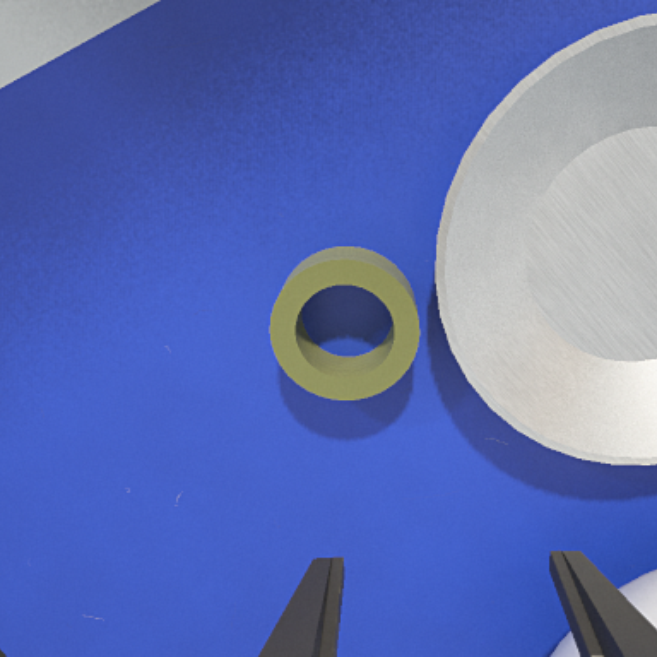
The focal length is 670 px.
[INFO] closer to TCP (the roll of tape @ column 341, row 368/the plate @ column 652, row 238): The roll of tape.
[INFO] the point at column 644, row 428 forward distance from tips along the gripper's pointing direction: 9.6 cm.
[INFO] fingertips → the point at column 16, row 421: 18.3 cm.
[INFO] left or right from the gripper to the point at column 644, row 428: Right.
